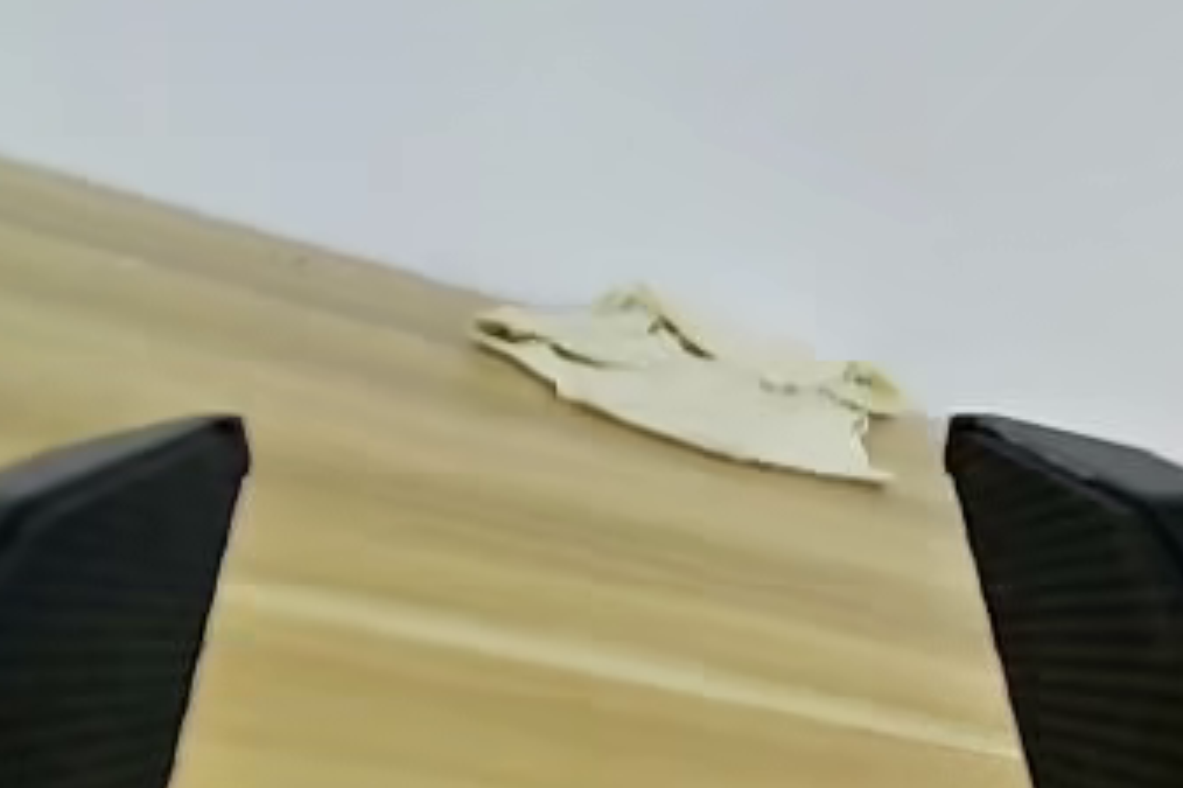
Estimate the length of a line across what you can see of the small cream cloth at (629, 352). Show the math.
Actual span ≈ 21.0 cm
Edges: (501, 308), (861, 434)
Apparent span = √((861 − 501)² + (434 − 308)²) = 381 px
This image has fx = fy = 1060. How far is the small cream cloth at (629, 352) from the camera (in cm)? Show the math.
Distance from the camera = focal length × actual span / apparent span = 1060 × 21.0 / 381 = 58.4 cm
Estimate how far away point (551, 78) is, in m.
0.552
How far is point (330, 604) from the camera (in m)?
0.271
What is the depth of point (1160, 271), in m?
0.628
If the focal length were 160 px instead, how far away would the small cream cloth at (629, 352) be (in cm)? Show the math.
Distance from the camera = focal length × actual span / apparent span = 160 × 21.0 / 381 = 8.8 cm
